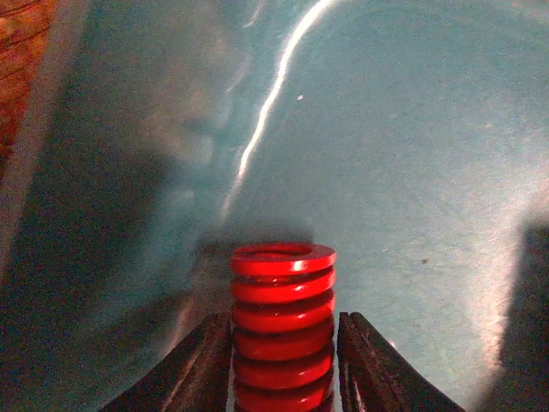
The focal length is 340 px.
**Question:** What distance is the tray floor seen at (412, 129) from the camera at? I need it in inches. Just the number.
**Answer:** 3.9

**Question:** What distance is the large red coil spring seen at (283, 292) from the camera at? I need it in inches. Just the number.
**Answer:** 3.2

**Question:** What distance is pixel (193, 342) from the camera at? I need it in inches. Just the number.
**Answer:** 2.8

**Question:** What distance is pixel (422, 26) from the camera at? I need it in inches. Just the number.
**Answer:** 3.8

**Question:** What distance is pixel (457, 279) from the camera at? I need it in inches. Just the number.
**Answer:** 4.0

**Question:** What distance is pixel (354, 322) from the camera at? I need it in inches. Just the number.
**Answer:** 3.2

